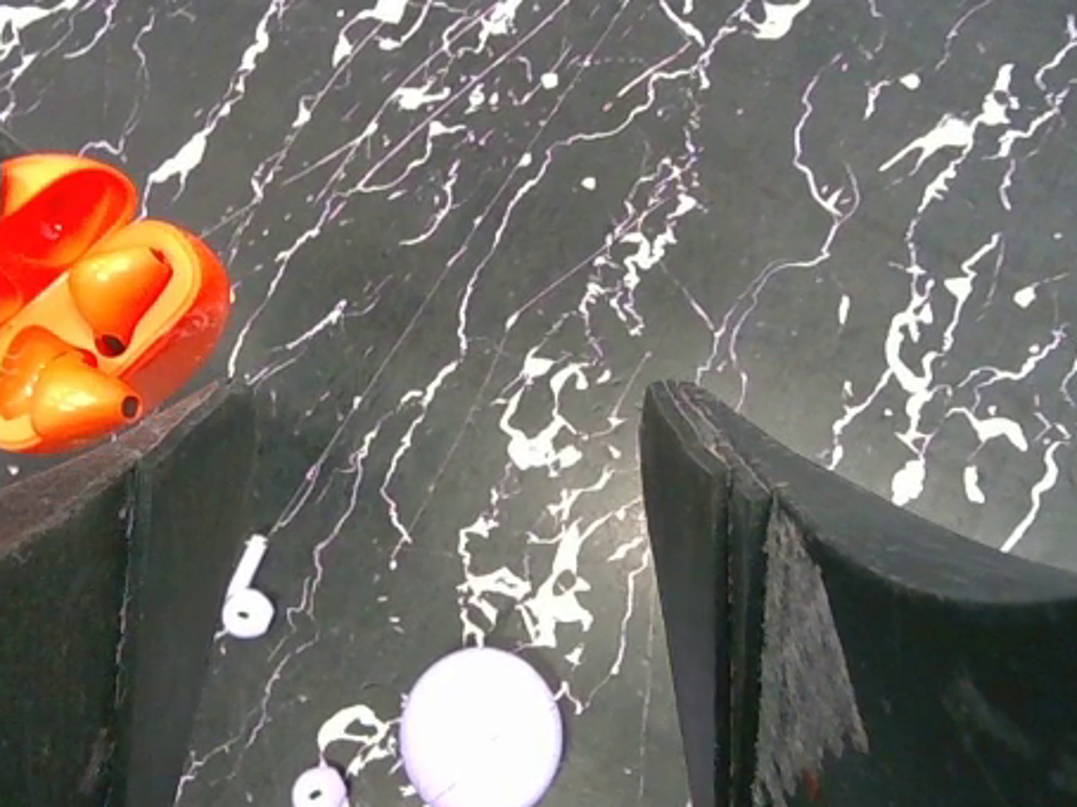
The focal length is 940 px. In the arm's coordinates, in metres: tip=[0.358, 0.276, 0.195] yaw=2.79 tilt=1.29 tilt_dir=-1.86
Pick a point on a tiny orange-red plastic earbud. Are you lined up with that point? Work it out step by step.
Tiny orange-red plastic earbud: at (112, 283)
Going straight down, the gripper lands at: (565, 547)
Gap right in the picture ≈ -0.054 m
Gap up in the picture ≈ 0.020 m
Picture right, in the arm's axes = (cos(yaw), sin(yaw)) = (cos(2.79), sin(2.79)) = (-0.939, 0.344)
Picture up, in the arm's axes = (-sin(yaw), cos(yaw)) = (-0.344, -0.939)
Move = gap right × picture right + gap up × picture up = -0.054 × (-0.939, 0.344) + 0.020 × (-0.344, -0.939) = (0.044, -0.037) m
New position = tip + move = (0.358, 0.276) + (0.044, -0.037) = (0.402, 0.239) m
Distance to move = √(0.044² + (-0.037)²) = 0.057 m
Lined up (within 0.02 m)? 0.057 ≥ 0.02, so no
